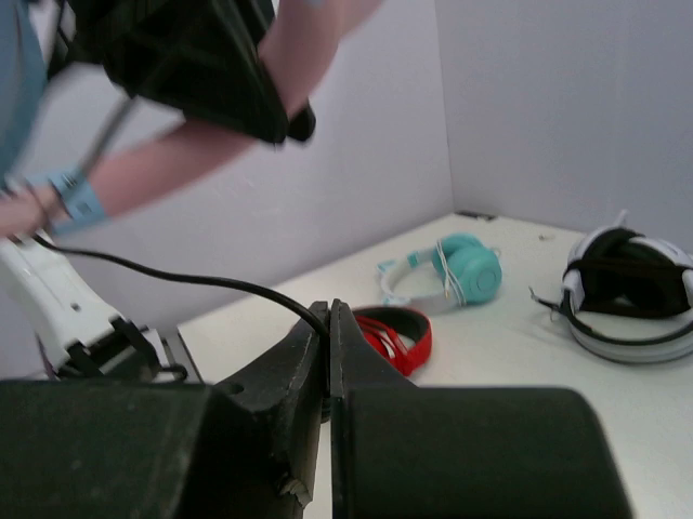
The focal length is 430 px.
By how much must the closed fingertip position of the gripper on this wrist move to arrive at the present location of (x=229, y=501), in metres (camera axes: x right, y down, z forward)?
(-0.005, 0.006, -0.109)

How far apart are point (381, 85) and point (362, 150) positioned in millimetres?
139

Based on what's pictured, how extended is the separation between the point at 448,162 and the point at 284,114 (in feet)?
2.954

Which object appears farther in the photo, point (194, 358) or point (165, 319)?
point (165, 319)

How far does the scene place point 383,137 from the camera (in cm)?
91.1

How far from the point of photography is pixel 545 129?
2.553 ft

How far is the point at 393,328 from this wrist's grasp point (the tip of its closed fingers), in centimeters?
46.4

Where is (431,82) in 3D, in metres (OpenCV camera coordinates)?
(0.188, -0.408, 0.939)

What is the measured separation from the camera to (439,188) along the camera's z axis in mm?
1024

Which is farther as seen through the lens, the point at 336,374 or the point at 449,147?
the point at 449,147

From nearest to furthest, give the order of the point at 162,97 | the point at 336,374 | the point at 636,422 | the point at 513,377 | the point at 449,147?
the point at 336,374
the point at 162,97
the point at 636,422
the point at 513,377
the point at 449,147

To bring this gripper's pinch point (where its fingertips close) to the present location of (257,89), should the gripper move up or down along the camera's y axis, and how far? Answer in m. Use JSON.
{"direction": "up", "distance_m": 0.088}

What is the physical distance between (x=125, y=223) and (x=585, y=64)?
0.794m

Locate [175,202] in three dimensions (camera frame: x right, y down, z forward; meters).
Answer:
(-0.295, -0.109, 0.728)

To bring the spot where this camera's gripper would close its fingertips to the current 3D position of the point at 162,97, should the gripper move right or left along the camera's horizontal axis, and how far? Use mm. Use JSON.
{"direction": "left", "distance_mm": 78}

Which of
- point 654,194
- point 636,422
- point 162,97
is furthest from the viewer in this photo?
point 654,194

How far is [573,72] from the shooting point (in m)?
0.699

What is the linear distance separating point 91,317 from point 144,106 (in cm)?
38.7

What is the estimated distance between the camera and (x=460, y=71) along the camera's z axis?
0.892 metres

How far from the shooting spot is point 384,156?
36.37 inches

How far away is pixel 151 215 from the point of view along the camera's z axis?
0.713 metres

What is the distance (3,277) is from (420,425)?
504 mm

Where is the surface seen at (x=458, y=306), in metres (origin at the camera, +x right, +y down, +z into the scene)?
(0.173, 0.063, 0.657)

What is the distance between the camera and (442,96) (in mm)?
963

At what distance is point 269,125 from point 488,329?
495 mm

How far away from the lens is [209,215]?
76.3cm

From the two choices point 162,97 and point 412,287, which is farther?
point 412,287
